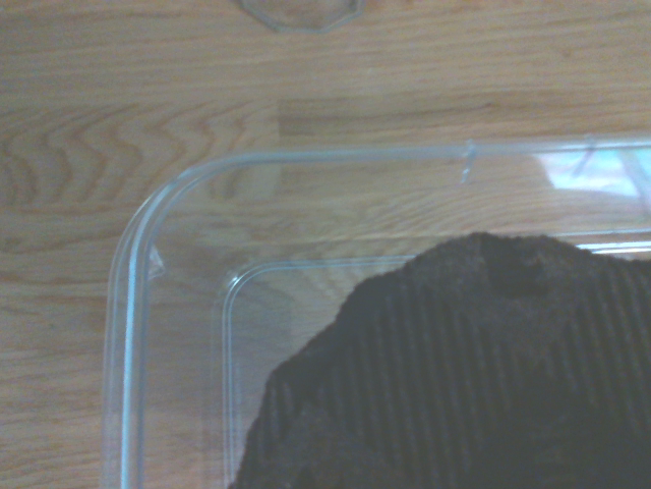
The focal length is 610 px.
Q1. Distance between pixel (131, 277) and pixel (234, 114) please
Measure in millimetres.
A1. 127 mm

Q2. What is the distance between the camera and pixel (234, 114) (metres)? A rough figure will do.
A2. 0.29 m

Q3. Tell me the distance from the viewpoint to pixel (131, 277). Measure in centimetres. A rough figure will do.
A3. 19 cm

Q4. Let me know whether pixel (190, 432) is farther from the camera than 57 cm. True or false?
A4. False

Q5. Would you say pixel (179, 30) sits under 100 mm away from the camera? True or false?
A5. False

